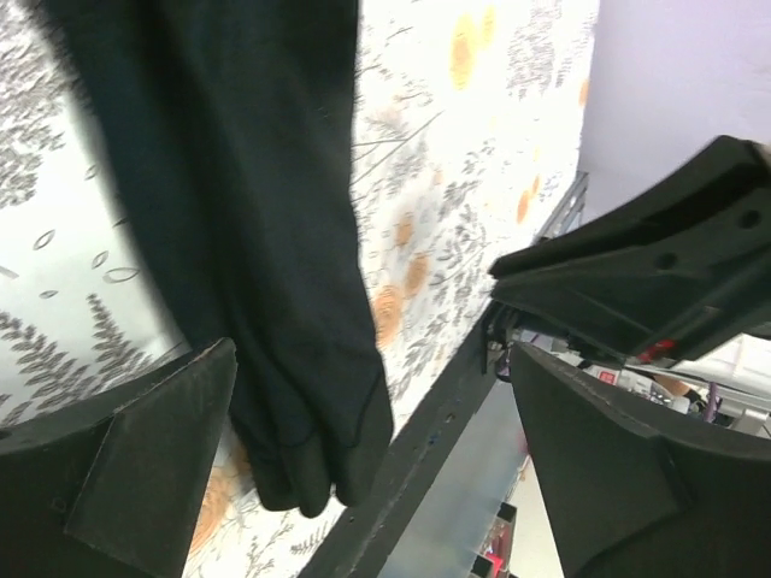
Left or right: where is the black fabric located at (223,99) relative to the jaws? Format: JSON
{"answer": "left"}
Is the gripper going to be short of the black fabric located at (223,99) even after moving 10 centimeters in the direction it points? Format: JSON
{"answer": false}
